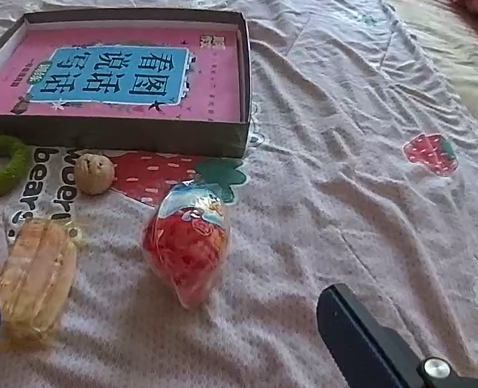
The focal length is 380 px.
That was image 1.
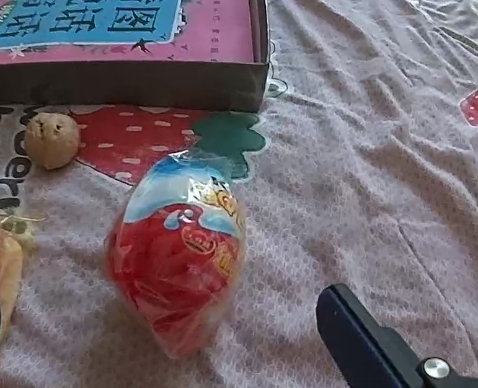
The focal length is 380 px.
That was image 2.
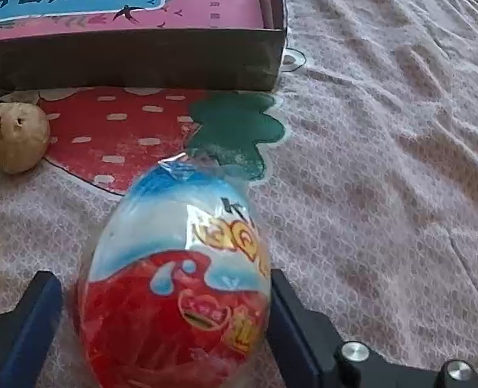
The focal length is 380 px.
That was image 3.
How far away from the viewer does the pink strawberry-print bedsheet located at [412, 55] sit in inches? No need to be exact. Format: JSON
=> {"answer_in": 8}
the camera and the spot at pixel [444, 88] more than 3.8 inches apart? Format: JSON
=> {"answer": true}
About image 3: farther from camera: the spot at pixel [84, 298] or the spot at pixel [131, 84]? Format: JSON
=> {"answer": "spot at pixel [131, 84]"}
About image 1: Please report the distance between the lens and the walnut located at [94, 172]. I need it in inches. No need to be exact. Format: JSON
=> {"answer_in": 11}
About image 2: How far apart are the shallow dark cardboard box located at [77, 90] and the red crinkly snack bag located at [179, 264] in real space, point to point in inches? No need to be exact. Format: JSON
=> {"answer_in": 6}
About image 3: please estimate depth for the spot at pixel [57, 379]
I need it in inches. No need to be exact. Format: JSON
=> {"answer_in": 4}
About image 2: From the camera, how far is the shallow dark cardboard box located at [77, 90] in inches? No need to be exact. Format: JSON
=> {"answer_in": 9}
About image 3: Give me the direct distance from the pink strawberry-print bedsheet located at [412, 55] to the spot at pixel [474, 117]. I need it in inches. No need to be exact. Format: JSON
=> {"answer_in": 2}
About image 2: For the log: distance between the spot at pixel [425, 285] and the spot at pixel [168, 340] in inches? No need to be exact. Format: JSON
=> {"answer_in": 5}
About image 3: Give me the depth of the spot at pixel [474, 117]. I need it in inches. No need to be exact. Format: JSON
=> {"answer_in": 7}
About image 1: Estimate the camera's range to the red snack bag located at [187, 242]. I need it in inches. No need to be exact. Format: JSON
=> {"answer_in": 8}
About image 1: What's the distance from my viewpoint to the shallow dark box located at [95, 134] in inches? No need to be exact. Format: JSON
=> {"answer_in": 12}
